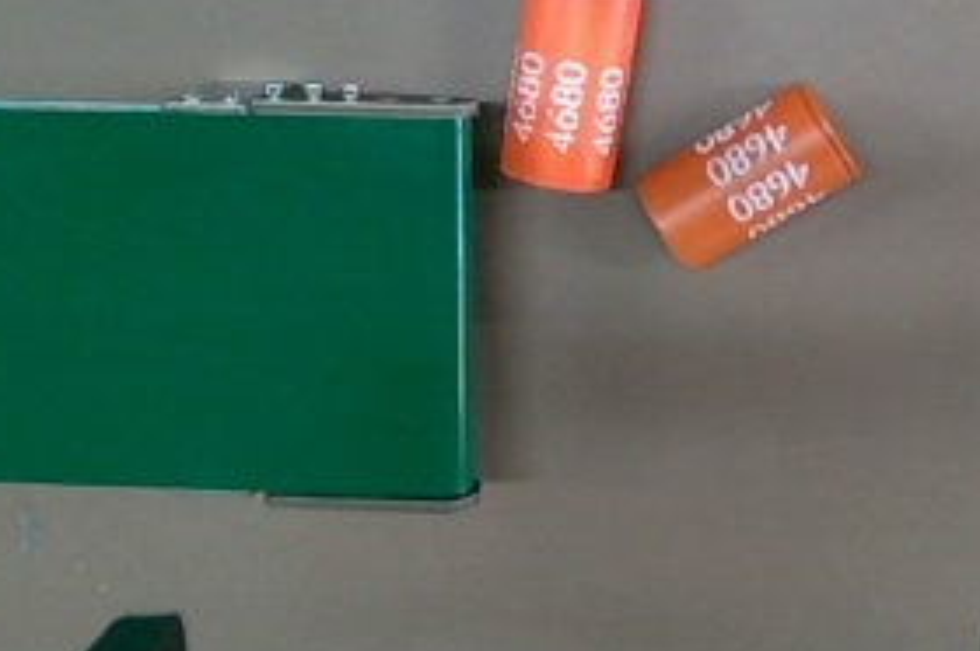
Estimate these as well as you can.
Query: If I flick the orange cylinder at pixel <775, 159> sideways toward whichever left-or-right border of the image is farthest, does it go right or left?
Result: left
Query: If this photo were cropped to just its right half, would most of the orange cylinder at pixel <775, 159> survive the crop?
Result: yes
